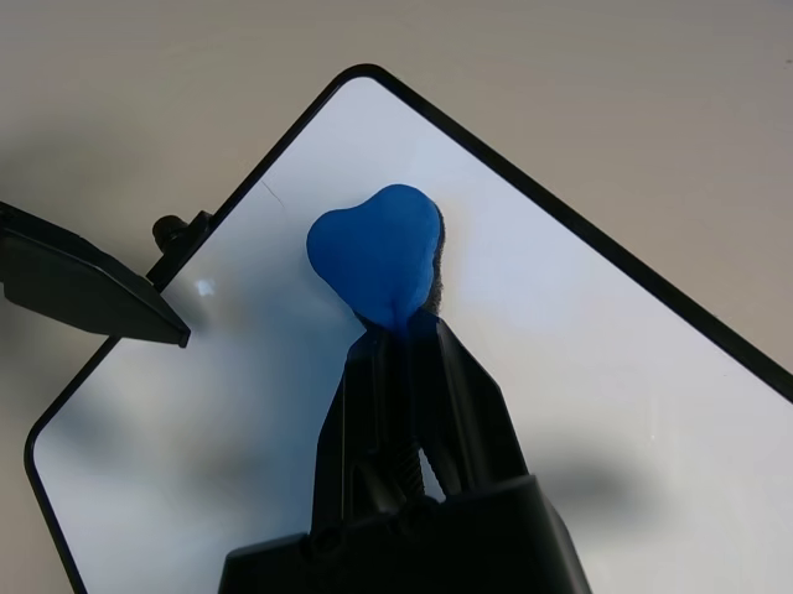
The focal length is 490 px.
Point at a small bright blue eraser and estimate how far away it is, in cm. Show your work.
Location: (376, 251)
Edge pixels: (340, 295), (432, 203)
Size in the image = √((432 − 340)² + (295 − 203)²) = 130 px
Physical size ≈ 3.8 cm
Distance from the camera = focal length × physical size ÷ size in the image = 490 × 3.8 ÷ 130 = 14.3 cm
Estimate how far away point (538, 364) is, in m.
0.18
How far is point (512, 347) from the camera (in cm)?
18.1
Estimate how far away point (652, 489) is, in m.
0.16
